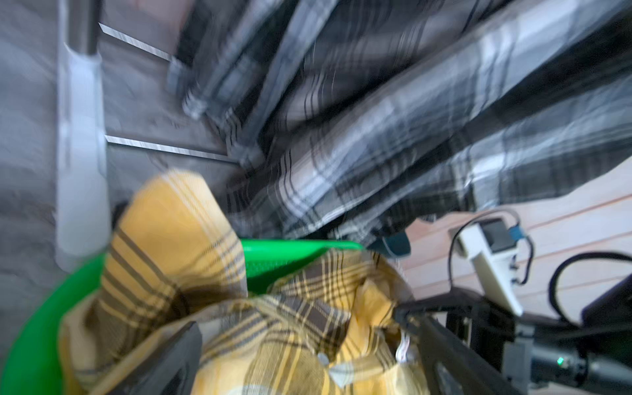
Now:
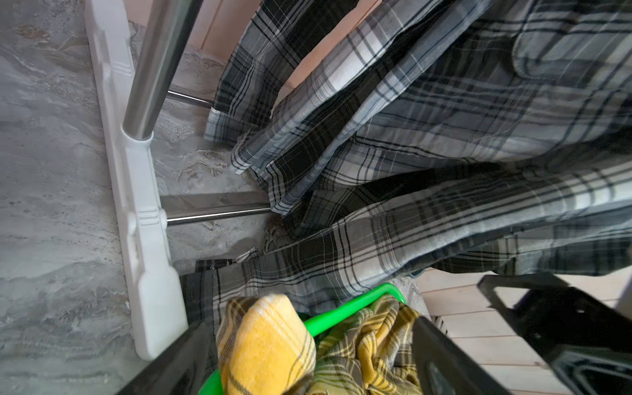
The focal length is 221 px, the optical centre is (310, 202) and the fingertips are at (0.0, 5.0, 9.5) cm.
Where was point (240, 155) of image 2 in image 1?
[191, 91]
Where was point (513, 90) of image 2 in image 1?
out of view
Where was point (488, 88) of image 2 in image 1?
out of view
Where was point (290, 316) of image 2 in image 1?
[206, 199]
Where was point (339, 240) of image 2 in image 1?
[284, 165]
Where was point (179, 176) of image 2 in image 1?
[135, 119]
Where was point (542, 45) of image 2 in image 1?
out of view
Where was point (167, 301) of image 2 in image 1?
[88, 203]
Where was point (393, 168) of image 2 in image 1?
[334, 87]
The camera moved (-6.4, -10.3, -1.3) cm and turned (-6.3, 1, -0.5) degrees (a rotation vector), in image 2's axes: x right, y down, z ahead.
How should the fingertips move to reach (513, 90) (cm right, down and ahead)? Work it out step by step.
Match in image 1: out of view, so can't triangulate
Depth ≈ 17.3 cm
Right of the camera ≈ 16.0 cm
Down from the camera ≈ -8.2 cm
Offset = (right, down, depth) − fingertips = (16.0, -8.2, 17.3) − (0.0, 5.0, 9.5) = (16.0, -13.2, 7.8) cm
Is that point where the fingertips would close? no
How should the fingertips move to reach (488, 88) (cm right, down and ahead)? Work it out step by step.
Match in image 1: out of view, so can't triangulate
Depth ≈ 18.0 cm
Right of the camera ≈ 14.6 cm
Down from the camera ≈ -8.7 cm
Offset = (right, down, depth) − fingertips = (14.6, -8.7, 18.0) − (0.0, 5.0, 9.5) = (14.6, -13.7, 8.5) cm
Is that point where the fingertips would close? no
